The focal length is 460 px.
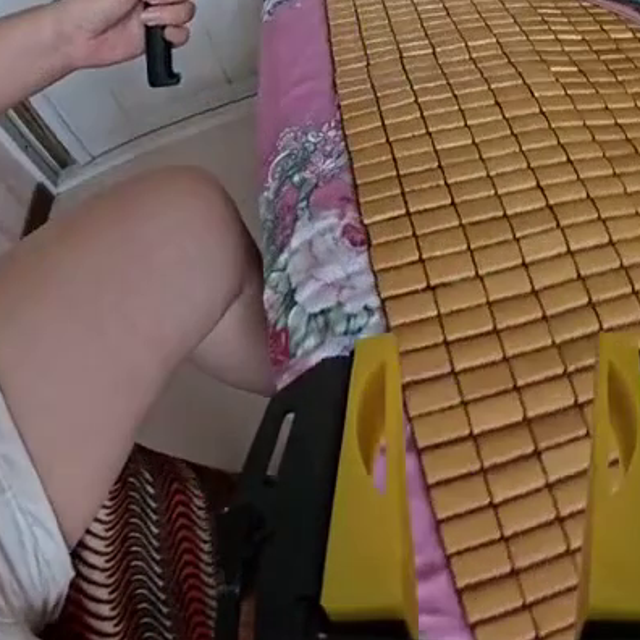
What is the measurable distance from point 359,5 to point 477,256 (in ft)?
1.369

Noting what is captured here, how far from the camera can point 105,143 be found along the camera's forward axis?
128.6 cm

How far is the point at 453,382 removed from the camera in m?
0.282

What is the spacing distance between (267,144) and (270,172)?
1.75 inches

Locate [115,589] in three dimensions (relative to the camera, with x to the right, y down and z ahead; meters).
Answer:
(-0.185, 0.209, 0.335)

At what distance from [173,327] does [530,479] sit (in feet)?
0.903

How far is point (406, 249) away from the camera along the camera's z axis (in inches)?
13.07

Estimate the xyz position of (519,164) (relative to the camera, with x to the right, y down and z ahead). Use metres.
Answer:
(0.158, -0.134, 0.341)

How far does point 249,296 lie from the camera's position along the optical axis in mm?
412

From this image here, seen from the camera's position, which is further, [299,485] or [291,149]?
[291,149]

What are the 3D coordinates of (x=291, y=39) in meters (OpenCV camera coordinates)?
(-0.058, -0.342, 0.523)

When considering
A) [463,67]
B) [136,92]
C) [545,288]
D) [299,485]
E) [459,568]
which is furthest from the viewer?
[136,92]

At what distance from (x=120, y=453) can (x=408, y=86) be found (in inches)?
16.16

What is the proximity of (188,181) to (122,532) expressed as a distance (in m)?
0.296

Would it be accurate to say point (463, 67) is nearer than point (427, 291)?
No

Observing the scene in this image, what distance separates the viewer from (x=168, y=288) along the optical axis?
34.8cm

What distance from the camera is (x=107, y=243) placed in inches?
13.04

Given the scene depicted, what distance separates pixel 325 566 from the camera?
0.067 m

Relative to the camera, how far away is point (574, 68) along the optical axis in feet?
1.260

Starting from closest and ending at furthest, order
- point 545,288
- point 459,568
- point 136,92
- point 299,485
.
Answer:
point 299,485 < point 459,568 < point 545,288 < point 136,92

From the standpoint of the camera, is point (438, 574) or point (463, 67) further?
point (463, 67)

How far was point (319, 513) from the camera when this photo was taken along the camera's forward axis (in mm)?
76

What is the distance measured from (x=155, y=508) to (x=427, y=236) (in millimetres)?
353
